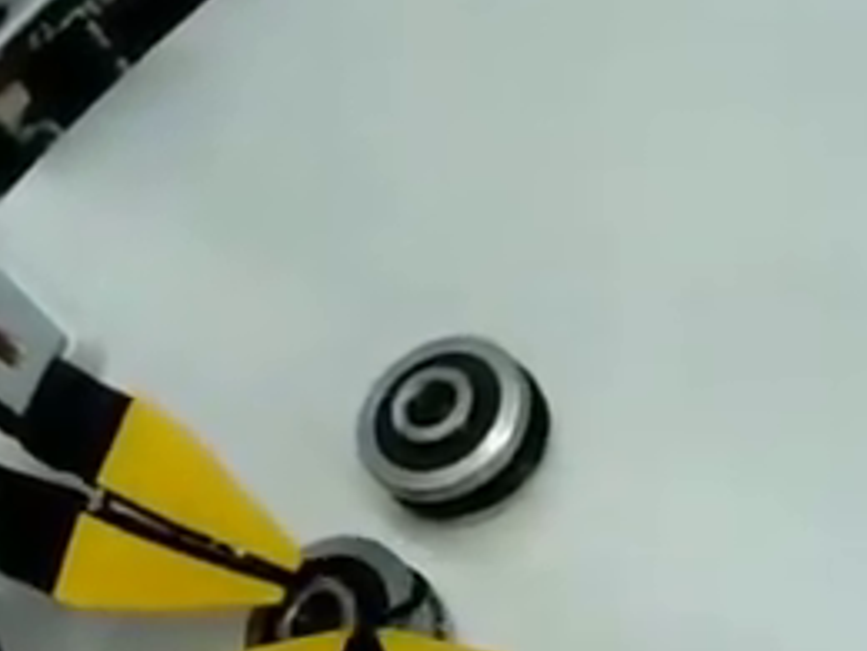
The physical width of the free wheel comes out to four centimetres.
